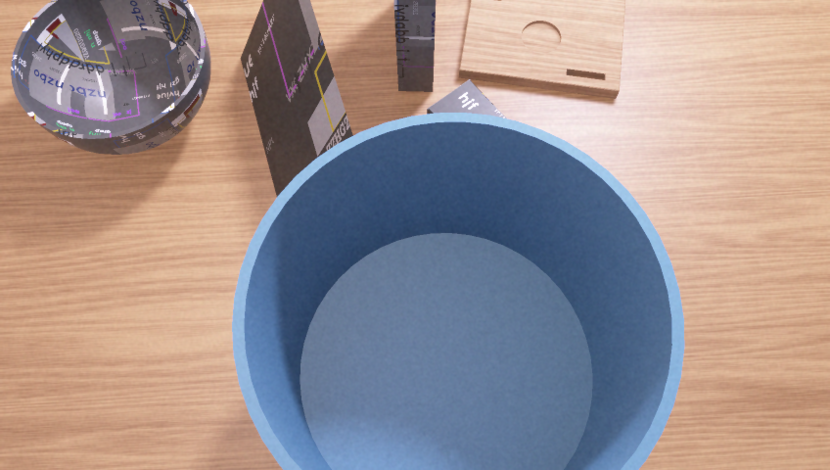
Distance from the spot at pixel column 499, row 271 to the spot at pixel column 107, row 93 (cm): 28.7
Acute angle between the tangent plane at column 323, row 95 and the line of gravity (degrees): 28
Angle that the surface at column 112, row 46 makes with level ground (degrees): 47
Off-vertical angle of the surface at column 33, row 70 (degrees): 11
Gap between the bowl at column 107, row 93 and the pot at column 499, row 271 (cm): 12.1
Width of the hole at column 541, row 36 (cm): 2.7
